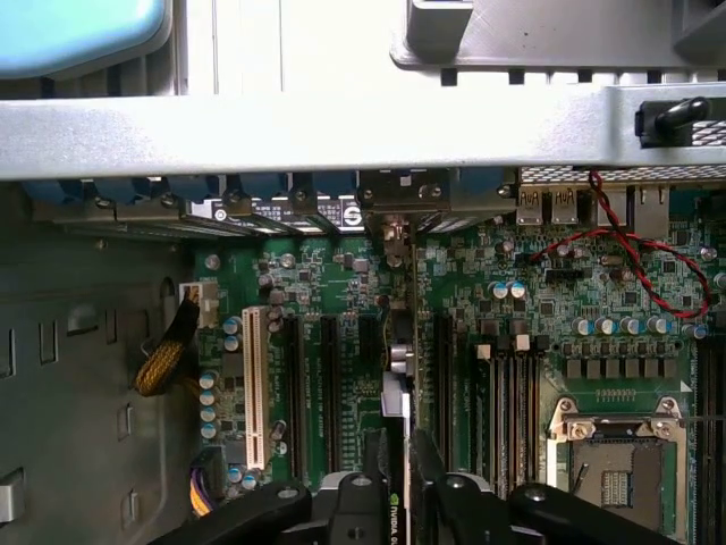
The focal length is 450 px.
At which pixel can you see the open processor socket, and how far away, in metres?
(618, 466), 0.245 metres

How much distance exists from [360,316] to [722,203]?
0.199 meters

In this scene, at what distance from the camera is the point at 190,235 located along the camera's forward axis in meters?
0.211

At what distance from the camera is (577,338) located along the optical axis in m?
0.245

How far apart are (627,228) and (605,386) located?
89 mm

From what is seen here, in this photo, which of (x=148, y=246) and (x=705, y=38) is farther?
(x=705, y=38)

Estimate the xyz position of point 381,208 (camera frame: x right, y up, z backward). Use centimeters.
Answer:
(0.6, 2.1, -13.7)

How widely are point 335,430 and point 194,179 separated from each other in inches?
6.64

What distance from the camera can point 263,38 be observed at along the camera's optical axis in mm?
259

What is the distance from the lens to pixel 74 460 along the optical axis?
0.158 m

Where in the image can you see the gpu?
[394, 424]

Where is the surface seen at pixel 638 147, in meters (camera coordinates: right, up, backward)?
(0.058, 0.028, -0.093)

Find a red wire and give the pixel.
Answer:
(635, 267)

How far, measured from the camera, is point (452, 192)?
134 mm

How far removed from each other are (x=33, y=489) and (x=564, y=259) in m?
0.249

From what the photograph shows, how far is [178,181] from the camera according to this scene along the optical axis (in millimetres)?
124

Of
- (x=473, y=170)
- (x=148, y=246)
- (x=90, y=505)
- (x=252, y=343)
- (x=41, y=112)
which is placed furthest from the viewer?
(x=252, y=343)

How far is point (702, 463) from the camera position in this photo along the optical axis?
24.4 cm

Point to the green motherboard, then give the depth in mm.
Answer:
[330, 298], 248 mm

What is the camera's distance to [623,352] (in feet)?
0.796

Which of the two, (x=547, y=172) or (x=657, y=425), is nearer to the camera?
(x=547, y=172)
